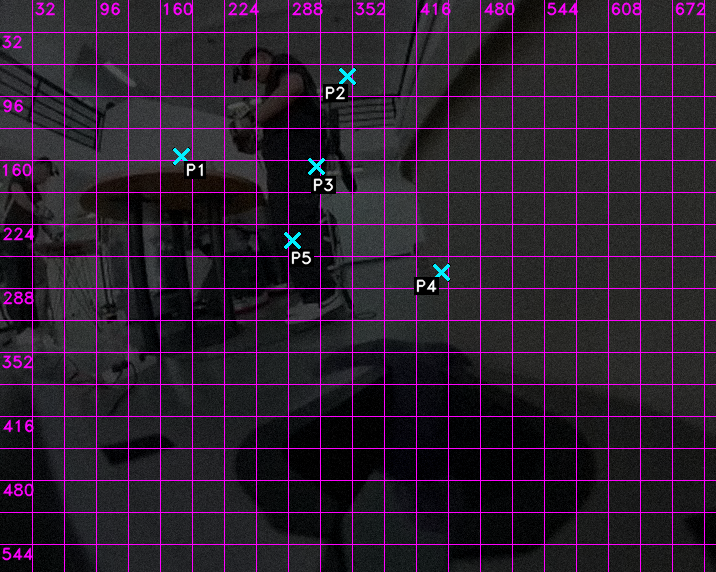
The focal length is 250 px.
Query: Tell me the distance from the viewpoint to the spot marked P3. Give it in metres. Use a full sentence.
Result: The camera is separated from the spot marked P3 by 1.16 m.
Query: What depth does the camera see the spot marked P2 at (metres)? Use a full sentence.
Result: The photo places the spot marked P2 at a depth of 5.77 m.
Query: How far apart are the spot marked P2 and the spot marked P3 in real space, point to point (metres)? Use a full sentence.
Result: The distance of the spot marked P2 from the spot marked P3 is about 7.02 m.
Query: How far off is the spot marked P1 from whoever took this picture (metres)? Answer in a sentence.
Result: The distance between the camera and the spot marked P1 comes out to 3.20 m.
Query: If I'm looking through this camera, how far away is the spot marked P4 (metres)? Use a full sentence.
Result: The distance from the camera to the spot marked P4 is 0.15 m.
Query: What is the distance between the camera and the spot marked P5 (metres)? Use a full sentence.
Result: From where the picture was taken, the spot marked P5 is about 1.18 m away.
